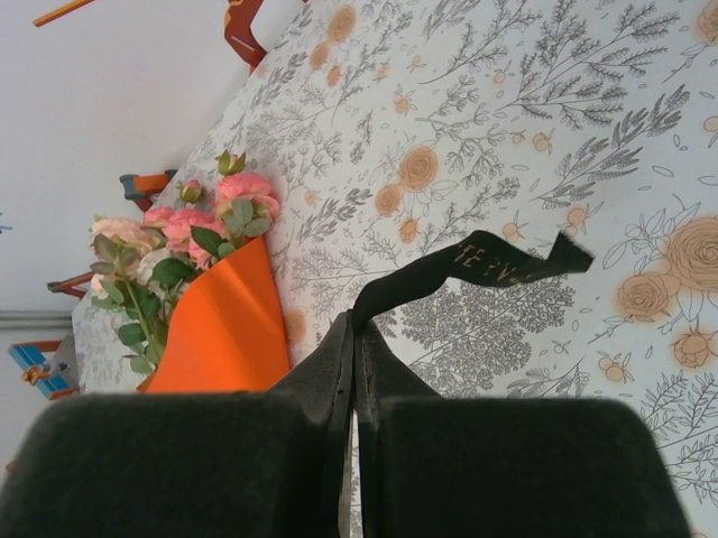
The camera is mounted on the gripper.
What is the range offset of the spot at <147, 181> behind the spot at <383, 139>? Give it in cm.
27.4 cm
Does the spot at <679, 66> lie farther from the camera than the spot at <241, 98>? True or false?
false
Is it the spot at <45, 316> or the spot at <625, 102> that's closer to the camera?
the spot at <625, 102>
I need to know: is the spot at <425, 228> over 20 cm from the camera? True or false?
true
Estimate how far the spot at <241, 98> lies from the spot at <147, 181> in the physical scene. Give it in cm.
23.0 cm
distance from the spot at <425, 228> to the spot at <679, 66>? Give it in cm.
20.2 cm
